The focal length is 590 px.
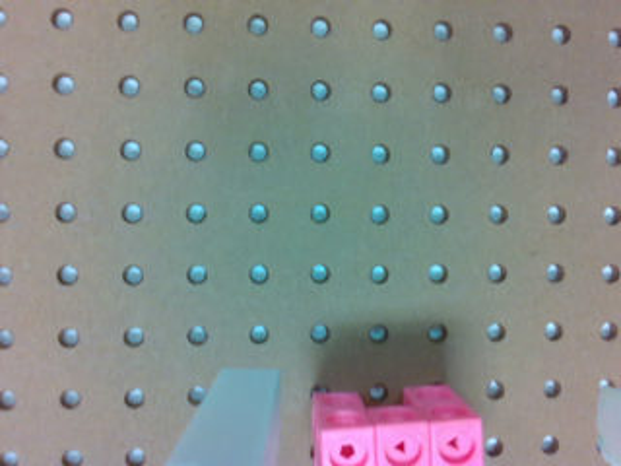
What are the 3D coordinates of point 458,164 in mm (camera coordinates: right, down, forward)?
(62, -29, 251)

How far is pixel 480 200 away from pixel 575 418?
105 millimetres

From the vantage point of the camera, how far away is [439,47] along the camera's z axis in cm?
24.8

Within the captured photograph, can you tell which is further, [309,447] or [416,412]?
[309,447]

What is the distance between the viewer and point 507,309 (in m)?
0.26

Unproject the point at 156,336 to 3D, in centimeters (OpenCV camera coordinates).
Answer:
(-6.4, 4.3, 24.4)

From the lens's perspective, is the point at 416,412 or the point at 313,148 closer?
the point at 416,412

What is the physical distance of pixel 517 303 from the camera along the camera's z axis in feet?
0.84

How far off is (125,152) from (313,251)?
0.09m

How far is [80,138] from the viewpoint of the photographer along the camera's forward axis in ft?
0.78

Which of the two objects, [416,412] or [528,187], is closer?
[416,412]

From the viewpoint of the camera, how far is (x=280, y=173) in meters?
0.24

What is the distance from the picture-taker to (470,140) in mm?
251

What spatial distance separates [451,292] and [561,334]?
5.3 cm

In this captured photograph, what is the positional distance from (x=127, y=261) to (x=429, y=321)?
128 millimetres

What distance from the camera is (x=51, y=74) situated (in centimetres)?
23.5

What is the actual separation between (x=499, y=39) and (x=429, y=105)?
0.131 feet

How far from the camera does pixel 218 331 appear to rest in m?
0.25

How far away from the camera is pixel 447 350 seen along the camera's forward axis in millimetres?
255

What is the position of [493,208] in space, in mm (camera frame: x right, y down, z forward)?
(78, -10, 255)

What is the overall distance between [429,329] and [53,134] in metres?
0.17
